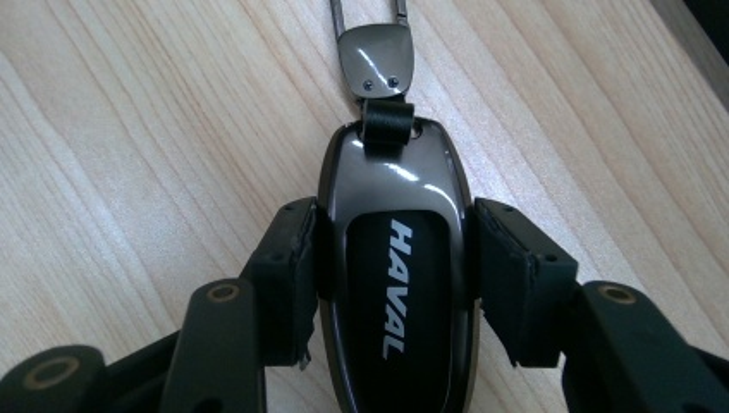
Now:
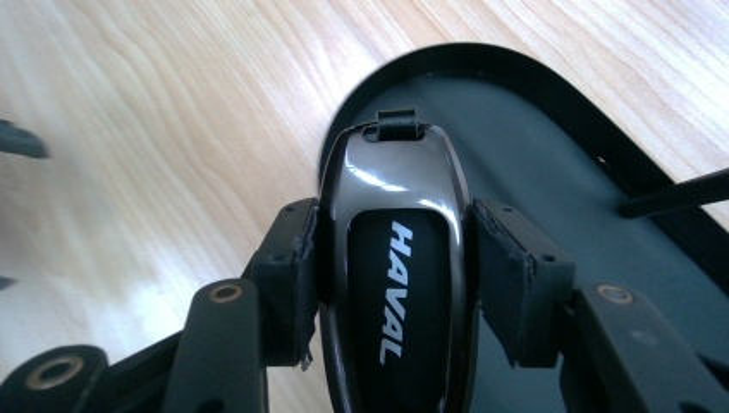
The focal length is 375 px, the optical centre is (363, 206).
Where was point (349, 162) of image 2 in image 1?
moved
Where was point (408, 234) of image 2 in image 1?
moved
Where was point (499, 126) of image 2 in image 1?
out of view
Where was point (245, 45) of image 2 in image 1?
out of view
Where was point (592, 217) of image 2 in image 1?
out of view
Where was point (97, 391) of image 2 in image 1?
on the gripper
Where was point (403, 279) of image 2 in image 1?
moved
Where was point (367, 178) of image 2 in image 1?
moved
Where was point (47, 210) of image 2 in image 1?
out of view
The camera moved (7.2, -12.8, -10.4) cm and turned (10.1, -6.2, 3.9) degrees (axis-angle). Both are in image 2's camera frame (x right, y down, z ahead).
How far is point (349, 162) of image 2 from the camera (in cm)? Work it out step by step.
Match in image 1: it moved, so can't triangulate
Depth by eye ≈ 8.4 cm
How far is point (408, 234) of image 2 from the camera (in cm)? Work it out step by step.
Match in image 1: it moved, so can't triangulate
Depth by eye ≈ 8.1 cm
